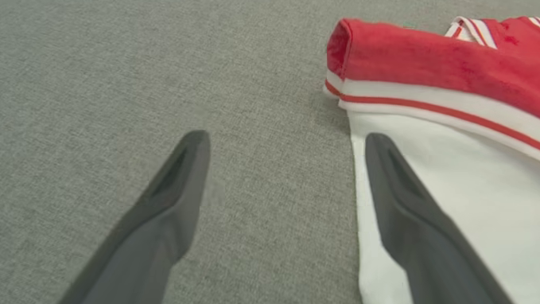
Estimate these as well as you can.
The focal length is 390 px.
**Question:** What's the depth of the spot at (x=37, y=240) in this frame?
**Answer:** Roughly 168 mm.

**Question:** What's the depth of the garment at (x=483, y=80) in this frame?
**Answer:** Roughly 183 mm.

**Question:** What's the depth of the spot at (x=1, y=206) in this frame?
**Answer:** Roughly 175 mm.

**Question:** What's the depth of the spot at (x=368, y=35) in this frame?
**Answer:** Roughly 177 mm.

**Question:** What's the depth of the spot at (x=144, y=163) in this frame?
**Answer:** Roughly 191 mm.

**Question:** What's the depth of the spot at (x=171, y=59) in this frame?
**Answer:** Roughly 236 mm.

